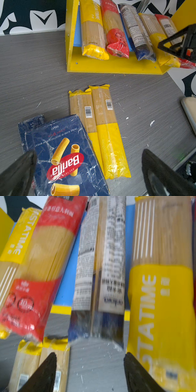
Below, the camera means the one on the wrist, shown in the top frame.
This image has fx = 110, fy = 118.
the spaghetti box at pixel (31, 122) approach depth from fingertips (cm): 20
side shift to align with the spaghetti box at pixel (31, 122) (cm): left 16
